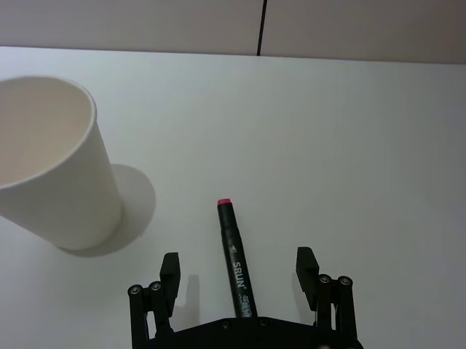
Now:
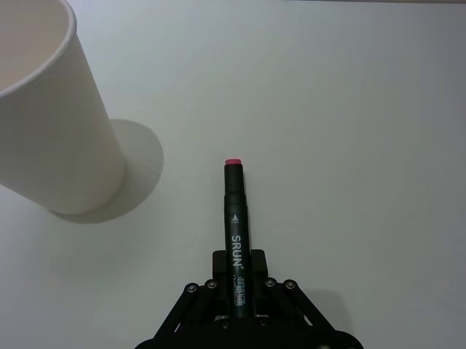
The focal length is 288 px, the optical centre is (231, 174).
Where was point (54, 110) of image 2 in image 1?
[77, 177]
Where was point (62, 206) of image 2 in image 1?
[70, 243]
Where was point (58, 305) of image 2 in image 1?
[65, 330]
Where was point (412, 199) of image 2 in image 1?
[359, 231]
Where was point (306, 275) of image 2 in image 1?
[274, 296]
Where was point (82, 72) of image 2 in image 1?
[98, 145]
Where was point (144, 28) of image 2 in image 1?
[136, 81]
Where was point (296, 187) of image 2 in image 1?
[266, 223]
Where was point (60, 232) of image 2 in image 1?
[66, 265]
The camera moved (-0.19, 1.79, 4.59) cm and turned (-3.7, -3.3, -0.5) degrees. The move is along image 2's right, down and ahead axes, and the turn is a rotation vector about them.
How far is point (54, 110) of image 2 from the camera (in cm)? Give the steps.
Same point in image 1: (77, 177)
Lens distortion: small
With the camera's turn undone = (77, 177) rotated by (3.7, 3.3, 0.5) degrees = (98, 157)
Disparity in y = 157 − 110 = 47 px
Pixels from centre = 157 − 174 = -17 px
Depth = (focal length × move down − pixels from centre × move ahead) ÷ disparity = (288 × 1.79 − (-17) × 4.59) ÷ 47 = (515.52 − (-78.03)) ÷ 47 = 593.55 ÷ 47 = 12.6 cm
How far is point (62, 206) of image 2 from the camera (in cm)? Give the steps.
Same point in image 1: (70, 243)
Lens distortion: small
With the camera's turn undone = (70, 243) rotated by (3.7, 3.3, 0.5) degrees = (93, 221)
Disparity in x = 93 − 62 = 31 px
Pixels from centre = 93 − 231 = -138 px
Depth = (focal length × move right − pixels from centre × move ahead) ÷ disparity = (288 × (-0.19) − (-138) × 4.59) ÷ 31 = (-54.72 − (-633.42)) ÷ 31 = 578.7 ÷ 31 = 18.7 cm
